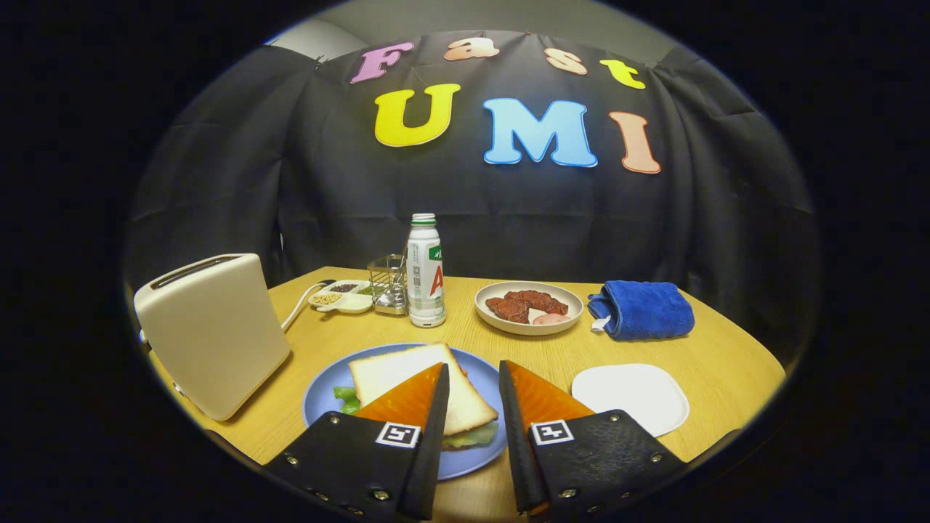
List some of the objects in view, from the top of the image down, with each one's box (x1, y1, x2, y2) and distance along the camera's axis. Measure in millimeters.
- yellow letter: [375, 84, 461, 147]; 670 mm
- blue letter: [483, 98, 598, 167]; 591 mm
- yellow letter: [608, 112, 660, 174]; 584 mm
- white bottle: [406, 213, 446, 328]; 378 mm
- metal wire rack: [368, 254, 408, 315]; 426 mm
- blue towel: [589, 280, 695, 340]; 319 mm
- white divided dish: [308, 280, 373, 314]; 437 mm
- white bowl: [474, 281, 585, 336]; 421 mm
- brown meat: [505, 290, 568, 315]; 470 mm
- brown meat: [485, 298, 529, 324]; 416 mm

